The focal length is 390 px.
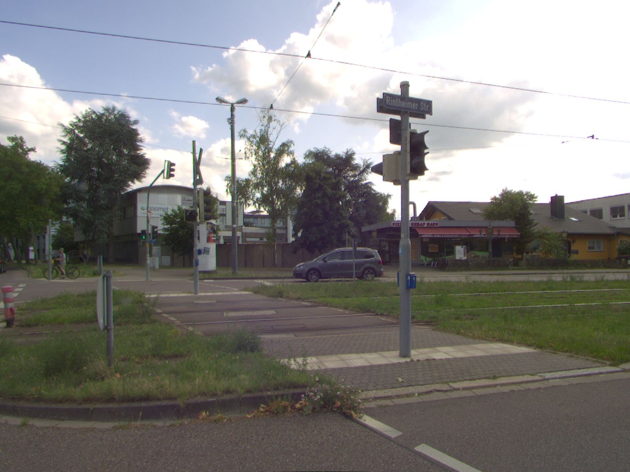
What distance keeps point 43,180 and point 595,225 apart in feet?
189

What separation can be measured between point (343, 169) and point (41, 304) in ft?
174

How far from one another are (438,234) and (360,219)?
26083mm

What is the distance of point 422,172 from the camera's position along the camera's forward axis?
5.00 m

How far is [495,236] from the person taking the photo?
112 ft

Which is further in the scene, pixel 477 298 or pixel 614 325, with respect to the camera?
pixel 477 298

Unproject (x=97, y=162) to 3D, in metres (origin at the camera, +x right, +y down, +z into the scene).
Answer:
(-24.02, -7.85, 43.31)

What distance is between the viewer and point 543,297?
12.7m

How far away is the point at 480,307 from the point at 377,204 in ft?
168

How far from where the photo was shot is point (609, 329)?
6.91 meters

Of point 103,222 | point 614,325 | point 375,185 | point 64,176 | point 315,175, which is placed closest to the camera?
point 614,325

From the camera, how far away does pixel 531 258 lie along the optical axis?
3147 cm

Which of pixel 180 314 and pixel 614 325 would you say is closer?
pixel 614 325

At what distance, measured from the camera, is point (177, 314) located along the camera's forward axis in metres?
9.43

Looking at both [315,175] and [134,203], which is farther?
[134,203]

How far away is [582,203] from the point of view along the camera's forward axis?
56.1 m

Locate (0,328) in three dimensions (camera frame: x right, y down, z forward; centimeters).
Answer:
(-632, 179, 784)

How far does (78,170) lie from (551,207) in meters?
54.0

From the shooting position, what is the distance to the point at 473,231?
3447cm

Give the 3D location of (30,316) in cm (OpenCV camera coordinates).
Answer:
(-604, 166, 830)

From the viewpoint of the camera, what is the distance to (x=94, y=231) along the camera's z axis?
4496 cm

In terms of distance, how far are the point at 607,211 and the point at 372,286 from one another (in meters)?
54.2

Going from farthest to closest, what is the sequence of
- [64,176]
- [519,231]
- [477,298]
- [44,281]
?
[64,176]
[519,231]
[44,281]
[477,298]
